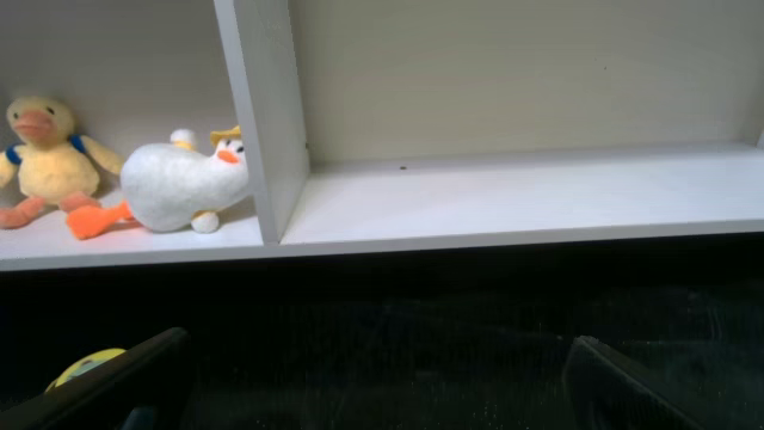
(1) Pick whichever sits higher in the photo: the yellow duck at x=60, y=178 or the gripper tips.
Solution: In the photo, the yellow duck at x=60, y=178 appears higher than the gripper tips.
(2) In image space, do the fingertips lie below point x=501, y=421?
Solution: No.
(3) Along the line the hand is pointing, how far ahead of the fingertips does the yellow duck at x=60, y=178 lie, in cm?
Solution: The gripper's remaining advance to be level with the yellow duck at x=60, y=178 is 28 cm.
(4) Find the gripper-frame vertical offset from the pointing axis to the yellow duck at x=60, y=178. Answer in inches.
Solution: For the arm to point straight at the yellow duck at x=60, y=178, its up/down shift in the tool frame is 3 in down.
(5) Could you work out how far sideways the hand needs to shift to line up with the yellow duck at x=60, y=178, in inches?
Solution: In the left-right direction, the yellow duck at x=60, y=178 is displaced from the claw by 13 in to the left.
